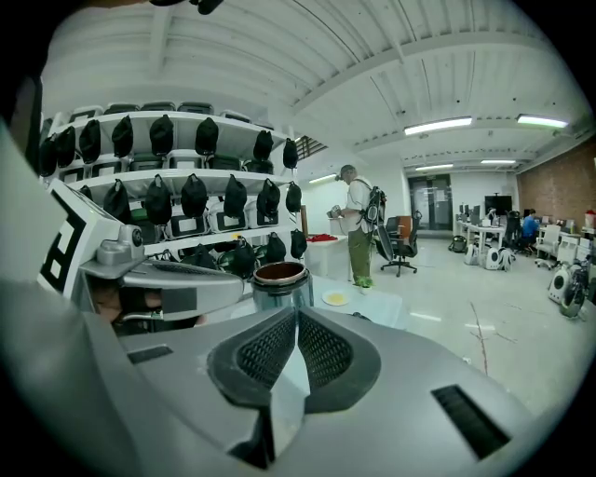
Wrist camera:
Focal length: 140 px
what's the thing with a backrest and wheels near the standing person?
it's a black office chair.
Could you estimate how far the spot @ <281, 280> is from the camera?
about 48 centimetres
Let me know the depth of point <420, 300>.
about 136 centimetres
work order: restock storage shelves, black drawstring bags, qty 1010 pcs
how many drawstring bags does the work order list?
it lists 1010 pcs.
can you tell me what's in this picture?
a fisheye view from a gripper in a big white workspace, with shelves of black bags and cases on the left, a person standing in the middle and desks on the right.
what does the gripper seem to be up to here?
handling a container at a table
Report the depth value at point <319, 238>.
about 196 centimetres
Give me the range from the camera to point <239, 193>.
about 81 centimetres
